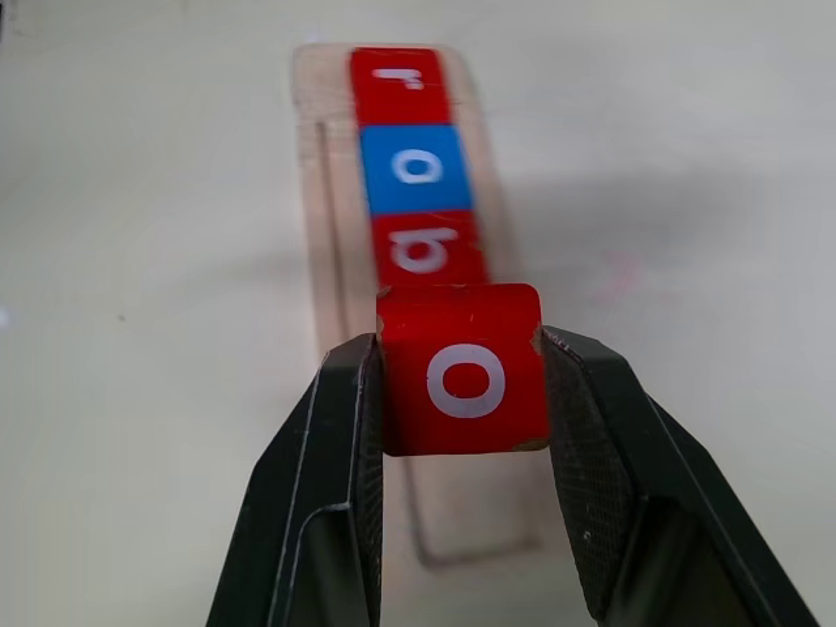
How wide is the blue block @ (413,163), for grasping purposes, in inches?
It measures about 1.2 in.
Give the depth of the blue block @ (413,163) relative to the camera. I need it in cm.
Approximately 15.4 cm.
